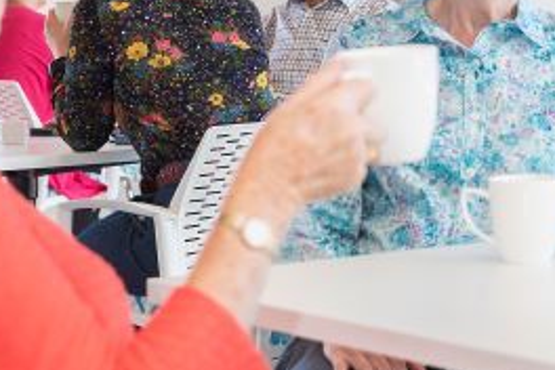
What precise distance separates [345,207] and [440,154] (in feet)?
0.48

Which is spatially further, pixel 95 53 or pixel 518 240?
pixel 95 53

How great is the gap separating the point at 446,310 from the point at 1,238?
568 millimetres

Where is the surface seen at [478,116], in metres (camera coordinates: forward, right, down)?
(2.44, 0.27, -0.09)

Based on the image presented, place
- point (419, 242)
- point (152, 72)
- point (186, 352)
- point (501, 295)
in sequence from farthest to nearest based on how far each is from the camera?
point (152, 72)
point (419, 242)
point (501, 295)
point (186, 352)

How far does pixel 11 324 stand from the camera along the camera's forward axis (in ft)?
4.15

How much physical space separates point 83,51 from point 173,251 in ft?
1.73

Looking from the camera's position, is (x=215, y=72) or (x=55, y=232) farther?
(x=215, y=72)

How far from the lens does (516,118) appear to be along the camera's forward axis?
2443mm

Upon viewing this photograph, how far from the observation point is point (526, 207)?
6.53 ft

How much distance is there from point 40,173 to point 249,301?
2867 millimetres

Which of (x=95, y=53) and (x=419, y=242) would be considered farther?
(x=95, y=53)

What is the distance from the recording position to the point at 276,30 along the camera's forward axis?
5666 millimetres

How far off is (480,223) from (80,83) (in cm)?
183

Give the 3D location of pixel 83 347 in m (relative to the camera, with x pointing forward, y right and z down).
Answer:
(1.30, -0.14, 0.12)

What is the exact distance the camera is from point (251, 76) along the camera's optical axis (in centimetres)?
406

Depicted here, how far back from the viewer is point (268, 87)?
4121mm

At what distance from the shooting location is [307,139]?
4.75 ft

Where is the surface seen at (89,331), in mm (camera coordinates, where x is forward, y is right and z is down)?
(1314, -135, 105)

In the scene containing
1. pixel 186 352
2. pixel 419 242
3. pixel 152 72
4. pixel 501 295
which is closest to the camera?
pixel 186 352

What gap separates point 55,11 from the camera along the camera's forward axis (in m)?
5.63

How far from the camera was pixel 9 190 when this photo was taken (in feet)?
4.58

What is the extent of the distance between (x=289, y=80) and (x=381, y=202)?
310 centimetres
